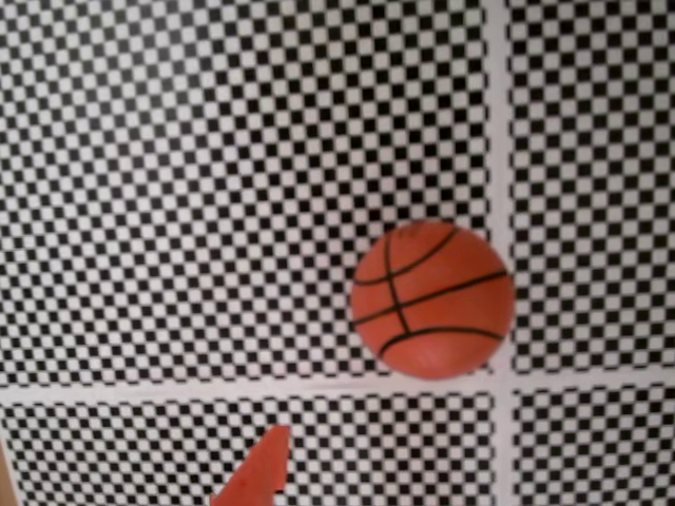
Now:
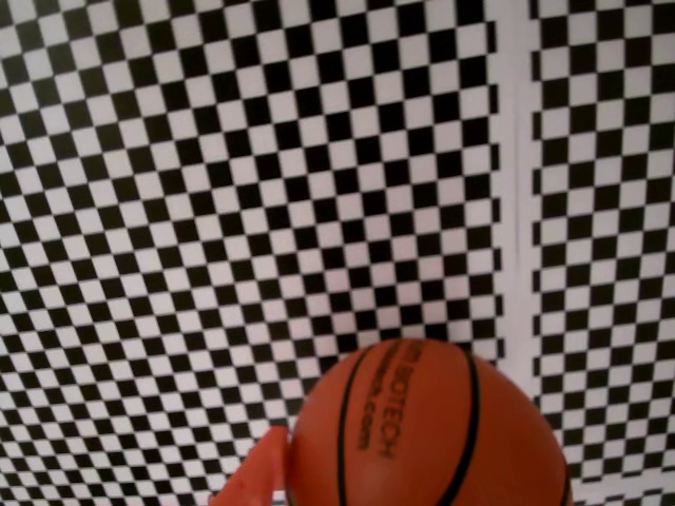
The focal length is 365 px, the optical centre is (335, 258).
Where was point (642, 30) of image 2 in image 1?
[569, 77]
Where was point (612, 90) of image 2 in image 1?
[551, 110]
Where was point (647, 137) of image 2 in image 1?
[573, 137]
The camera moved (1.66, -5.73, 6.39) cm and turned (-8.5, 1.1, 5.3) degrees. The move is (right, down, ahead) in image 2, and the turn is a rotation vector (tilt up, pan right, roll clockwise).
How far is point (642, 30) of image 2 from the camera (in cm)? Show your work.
Same point in image 1: (569, 77)
Lens distortion: too large to triangulate
Estimated depth ~ 8.9 cm
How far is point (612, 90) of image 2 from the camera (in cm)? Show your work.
Same point in image 1: (551, 110)
Lens distortion: small
With the camera's turn undone = (551, 110) rotated by (8.5, -1.1, -5.3) degrees = (540, 23)
Disparity in x = 540 - 612 = -72 px
Pixels from centre = 540 - 335 = 205 px
Depth = (focal length * move right - pixels from centre * move ahead) / disparity = (365 * 1.66 - 205 * 6.39) / (-72) = (605.9 - 1309.95) / (-72) = -704.05 / (-72) = 9.8 cm
